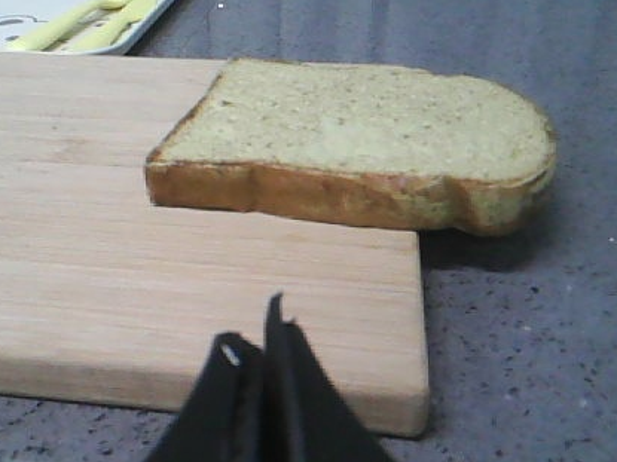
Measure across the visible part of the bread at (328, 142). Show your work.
Physical size ≈ 14.0 cm
Edge pixels: (171, 131), (555, 158)
Size in pixels = √((555 − 171)² + (158 − 131)²) = 385 px
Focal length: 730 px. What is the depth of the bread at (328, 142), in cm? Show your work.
Distance from the camera = focal length × physical size / size in pixels = 730 × 14.0 / 385 = 26.5 cm
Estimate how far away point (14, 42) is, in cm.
45.7
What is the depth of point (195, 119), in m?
0.30
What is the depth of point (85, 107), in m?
0.35
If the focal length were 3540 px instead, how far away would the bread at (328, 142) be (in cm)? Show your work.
Distance from the camera = focal length × physical size / size in pixels = 3540 × 14.0 / 385 = 128.7 cm
